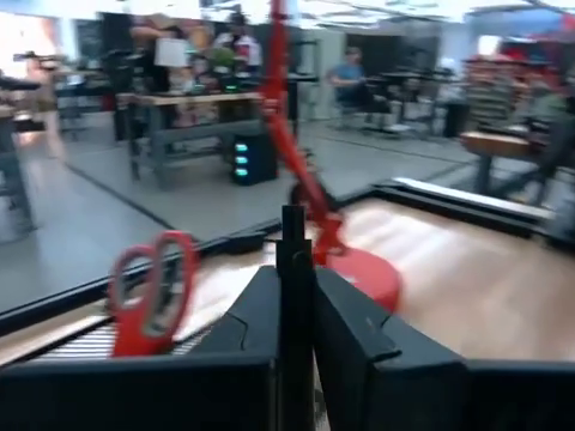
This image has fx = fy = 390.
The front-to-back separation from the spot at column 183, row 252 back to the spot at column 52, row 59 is 3.68m.
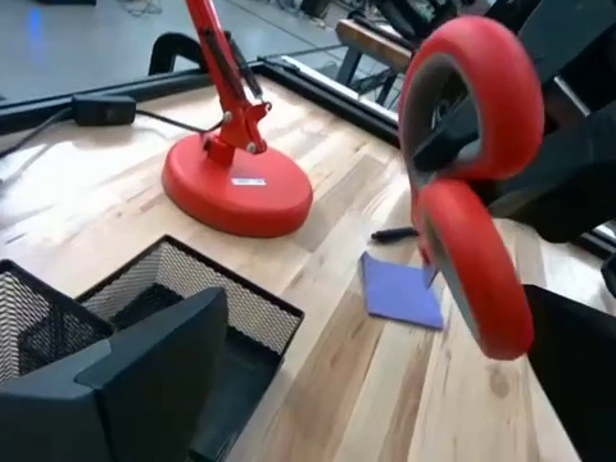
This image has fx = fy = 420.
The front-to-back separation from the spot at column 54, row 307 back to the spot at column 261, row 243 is 0.23m.
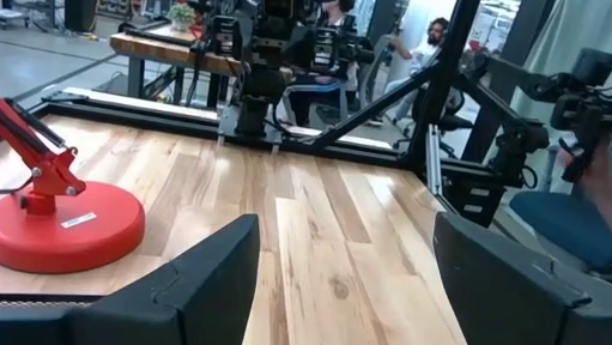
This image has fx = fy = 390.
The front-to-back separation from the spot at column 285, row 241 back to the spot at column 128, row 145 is 0.17m.
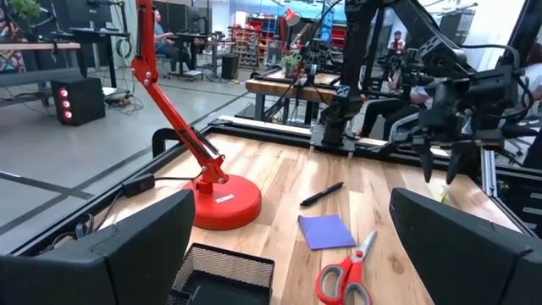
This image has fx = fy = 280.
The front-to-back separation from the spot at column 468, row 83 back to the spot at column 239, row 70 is 4.71m.
